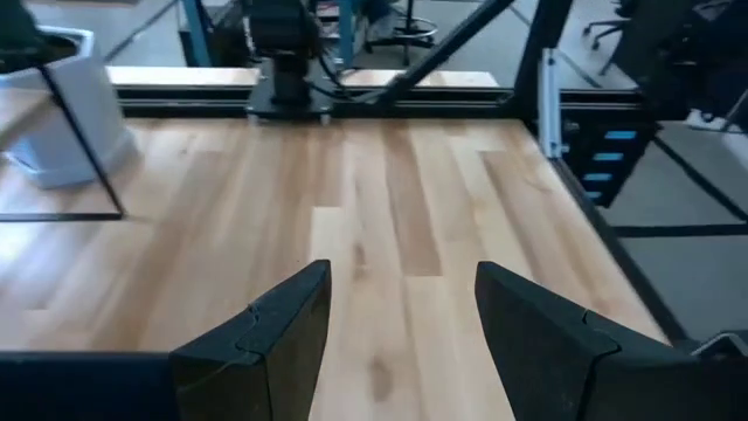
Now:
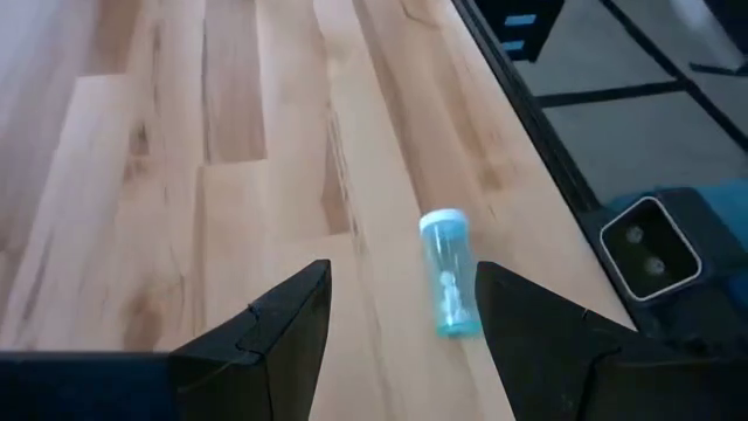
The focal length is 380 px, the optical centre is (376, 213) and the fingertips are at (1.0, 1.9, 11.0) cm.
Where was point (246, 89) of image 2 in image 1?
[423, 228]
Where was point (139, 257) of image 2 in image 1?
[371, 333]
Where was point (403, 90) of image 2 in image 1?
[530, 236]
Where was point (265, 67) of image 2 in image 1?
[433, 214]
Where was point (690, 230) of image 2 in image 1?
out of view
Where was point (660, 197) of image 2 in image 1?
[736, 334]
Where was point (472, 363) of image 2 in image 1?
out of view
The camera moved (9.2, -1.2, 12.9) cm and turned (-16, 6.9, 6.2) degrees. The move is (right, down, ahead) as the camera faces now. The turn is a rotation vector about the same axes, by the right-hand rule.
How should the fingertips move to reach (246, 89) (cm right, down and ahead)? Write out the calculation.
Same point in image 1: (423, 228)
Lens distortion: small
With the camera's turn undone = (423, 228) rotated by (16, -6.9, -6.2) degrees = (373, 118)
Disparity in x = 373 − 246 = 127 px
Pixels from centre = 373 − 376 = -3 px
Depth = (focal length × move right − pixels from centre × move ahead) ÷ disparity = (380 × 9.2 − (-3) × 12.9) ÷ 127 = (3496 − (-38.7)) ÷ 127 = 3534.7 ÷ 127 = 27.8 cm
Right of the camera = (x − centre x) × depth ÷ focal length = (246 − 376) × 27.8 ÷ 380 = -9.5 cm
Down from the camera = (y − centre y) × depth ÷ focal length = (89 − 213) × 27.8 ÷ 380 = -9.1 cm
From the fingertips = (right, down, depth) − fingertips = (-9.5, -9.1, 27.8) − (1.0, 1.9, 11.0) = (-10.5, -11.0, 16.8) cm
Between the fingers? no
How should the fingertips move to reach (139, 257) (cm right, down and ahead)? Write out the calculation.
Same point in image 1: (371, 333)
Lens distortion: small
With the camera's turn undone = (371, 333) rotated by (16, -6.9, -6.2) degrees = (333, 226)
Disparity in x = 333 − 139 = 194 px
Pixels from centre = 333 − 376 = -43 px
Depth = (focal length × move right − pixels from centre × move ahead) ÷ disparity = (380 × 9.2 − (-43) × 12.9) ÷ 194 = (3496 − (-554.7)) ÷ 194 = 4050.7 ÷ 194 = 20.9 cm
Right of the camera ≈ -13.2 cm
Down from the camera ≈ 2.5 cm
From the fingertips = (right, down, depth) − fingertips = (-13.2, 2.5, 20.9) − (1.0, 1.9, 11.0) = (-14.2, 0.6, 9.9) cm
Between the fingers? no
